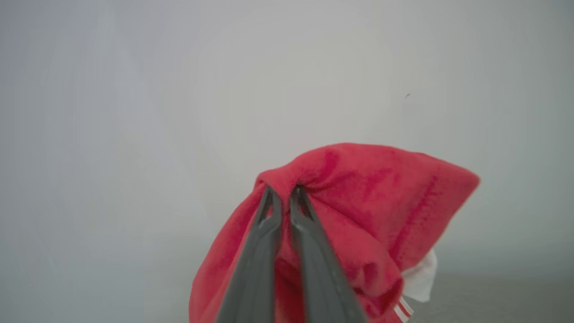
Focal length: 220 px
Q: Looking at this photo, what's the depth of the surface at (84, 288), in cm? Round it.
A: 42 centimetres
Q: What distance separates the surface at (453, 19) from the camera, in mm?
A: 328 millimetres
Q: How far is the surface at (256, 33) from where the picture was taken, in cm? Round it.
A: 42 centimetres
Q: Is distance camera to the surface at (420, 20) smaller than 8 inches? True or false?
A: false
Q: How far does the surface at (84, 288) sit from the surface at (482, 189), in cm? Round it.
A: 83 centimetres
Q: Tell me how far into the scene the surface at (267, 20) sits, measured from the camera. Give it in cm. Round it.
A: 40 centimetres
